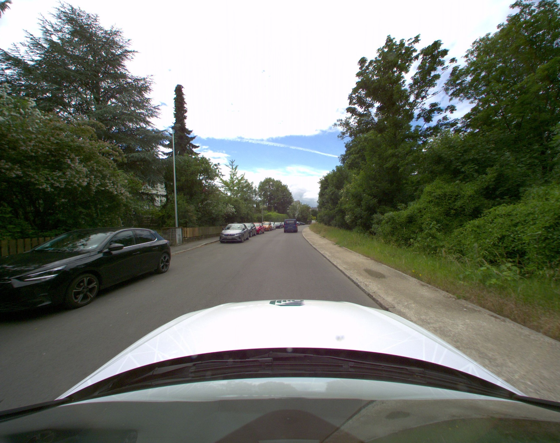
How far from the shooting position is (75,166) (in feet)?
21.2

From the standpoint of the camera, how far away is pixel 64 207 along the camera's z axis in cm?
712

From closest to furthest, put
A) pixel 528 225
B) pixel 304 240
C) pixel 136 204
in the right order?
pixel 528 225 < pixel 136 204 < pixel 304 240

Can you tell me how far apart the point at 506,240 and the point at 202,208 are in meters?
19.1

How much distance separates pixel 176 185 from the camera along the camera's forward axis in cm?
1851

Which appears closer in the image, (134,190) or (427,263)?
(427,263)

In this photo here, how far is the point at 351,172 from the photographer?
72.1 ft

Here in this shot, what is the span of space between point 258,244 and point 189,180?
930 cm

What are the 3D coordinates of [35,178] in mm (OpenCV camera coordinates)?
(-7051, -1172, 5945)

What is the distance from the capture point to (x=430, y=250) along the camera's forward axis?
8277mm

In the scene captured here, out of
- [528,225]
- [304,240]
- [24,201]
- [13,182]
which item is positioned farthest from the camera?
[304,240]

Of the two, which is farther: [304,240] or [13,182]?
[304,240]

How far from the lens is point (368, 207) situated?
52.4ft

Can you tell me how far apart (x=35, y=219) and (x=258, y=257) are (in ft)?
25.0

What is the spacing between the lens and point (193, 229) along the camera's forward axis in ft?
53.5

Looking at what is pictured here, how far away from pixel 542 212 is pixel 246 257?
8729 millimetres

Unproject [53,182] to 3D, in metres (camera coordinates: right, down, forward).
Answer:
(-6.70, -1.07, 6.09)

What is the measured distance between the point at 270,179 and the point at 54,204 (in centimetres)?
7186

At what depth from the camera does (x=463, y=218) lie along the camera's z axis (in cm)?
959

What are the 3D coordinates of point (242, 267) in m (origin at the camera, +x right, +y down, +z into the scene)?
(-1.39, 1.55, 6.99)

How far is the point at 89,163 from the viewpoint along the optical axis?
748cm

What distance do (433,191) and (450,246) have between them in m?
4.04
